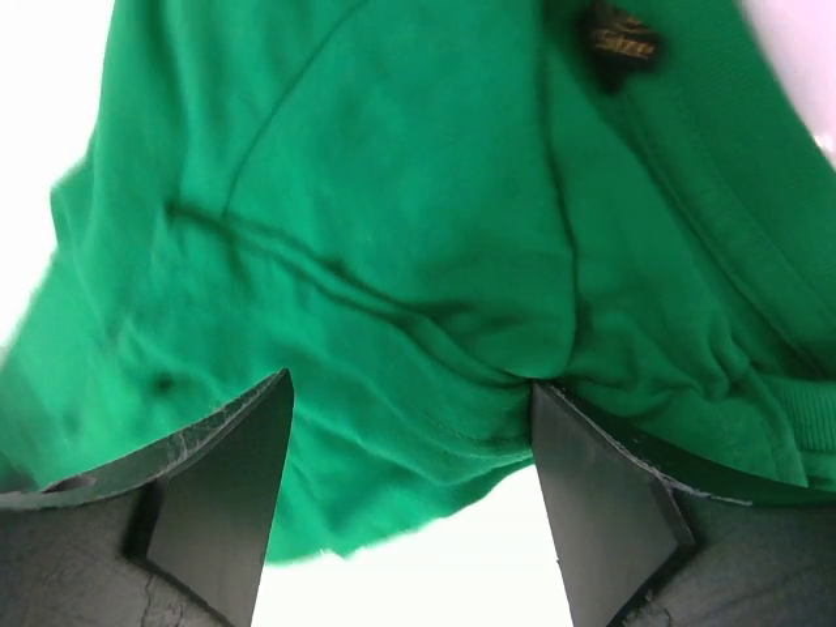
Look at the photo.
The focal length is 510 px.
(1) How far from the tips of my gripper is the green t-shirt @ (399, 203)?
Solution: 5.2 centimetres
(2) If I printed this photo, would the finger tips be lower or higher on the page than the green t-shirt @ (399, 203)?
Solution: lower
